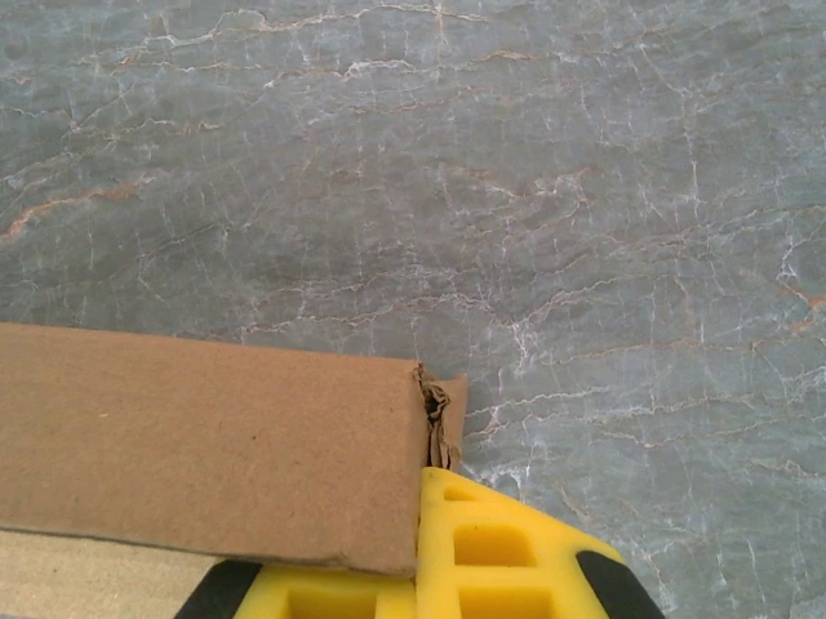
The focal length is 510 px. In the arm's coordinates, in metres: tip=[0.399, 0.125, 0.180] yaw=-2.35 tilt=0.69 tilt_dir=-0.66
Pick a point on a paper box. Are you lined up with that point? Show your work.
Paper box: at (194, 439)
Where the gripper would land if it went straight down: (448, 450)
Gap right in the picture: about -0.032 m
Gap up in the picture: about 0.010 m
Picture right, in the arm's axes = (cos(yaw), sin(yaw)) = (cos(-2.35), sin(-2.35)) = (-0.703, -0.711)
Picture up, in the arm's axes = (-sin(yaw), cos(yaw)) = (0.711, -0.703)
Move = gap right * picture right + gap up * picture up = -0.032 * (-0.703, -0.711) + 0.010 * (0.711, -0.703) = (0.030, 0.016) m
New position = tip + move = (0.399, 0.125) + (0.030, 0.016) = (0.429, 0.141) m
Distance to move = sqrt(0.030^2 + 0.016^2) = 0.034 m
Lined up (within 0.02 m)? 0.034 >= 0.02, so no
